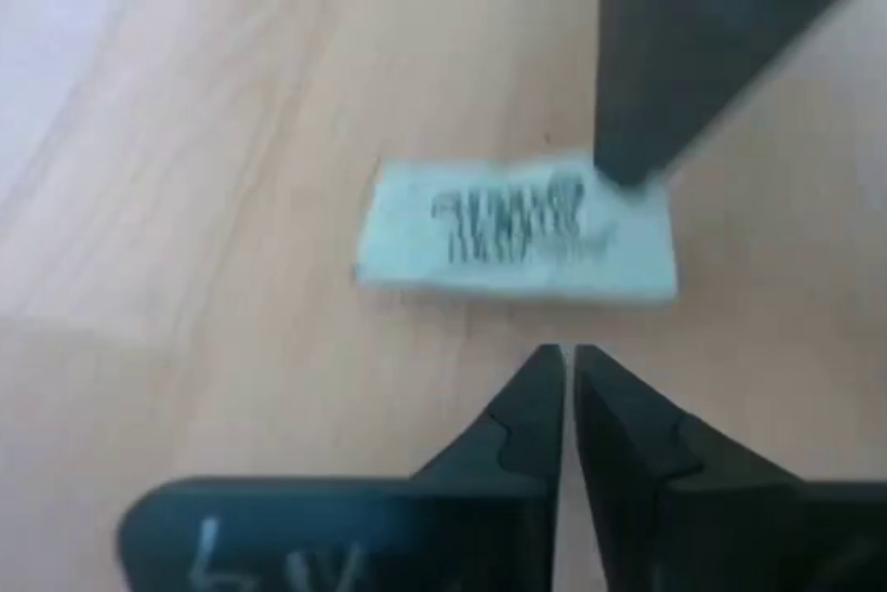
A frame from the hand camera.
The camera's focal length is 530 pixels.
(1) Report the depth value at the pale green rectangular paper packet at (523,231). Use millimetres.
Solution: 111 millimetres
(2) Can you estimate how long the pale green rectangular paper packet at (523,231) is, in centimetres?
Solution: 6 centimetres
